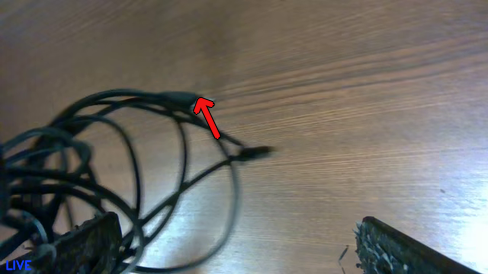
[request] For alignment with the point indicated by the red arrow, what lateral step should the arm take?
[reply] Left by 5.6 cm
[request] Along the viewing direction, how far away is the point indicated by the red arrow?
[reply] About 32.4 cm
